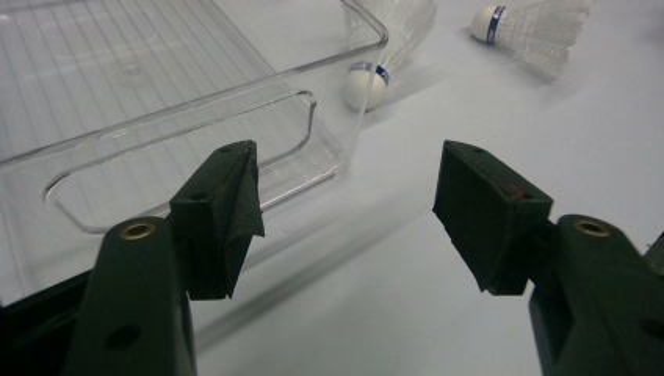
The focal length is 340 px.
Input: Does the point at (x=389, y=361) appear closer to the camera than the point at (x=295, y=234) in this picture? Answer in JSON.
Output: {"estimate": true}
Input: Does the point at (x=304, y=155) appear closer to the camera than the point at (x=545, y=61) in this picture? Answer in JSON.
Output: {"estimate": true}
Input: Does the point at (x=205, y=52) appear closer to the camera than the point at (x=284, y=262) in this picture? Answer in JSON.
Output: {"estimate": false}
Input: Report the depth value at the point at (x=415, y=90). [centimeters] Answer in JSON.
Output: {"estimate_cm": 23.9}
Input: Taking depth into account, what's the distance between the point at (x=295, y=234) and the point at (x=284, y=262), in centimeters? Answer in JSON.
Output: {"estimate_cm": 1.5}
